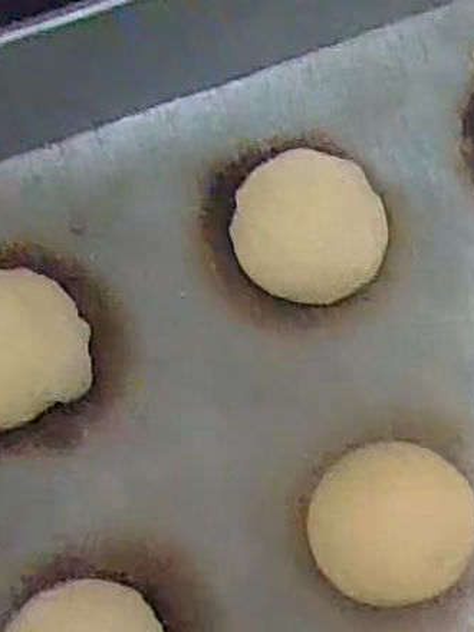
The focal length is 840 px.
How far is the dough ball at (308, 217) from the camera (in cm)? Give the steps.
Opposite edges: (229, 226), (388, 226)
Physical span ≈ 6.1 cm
Span in pixels = 388 - 229 = 159 px
Depth = focal length · physical span / span in pixels = 840 · 6.1 / 159 = 32.2 cm
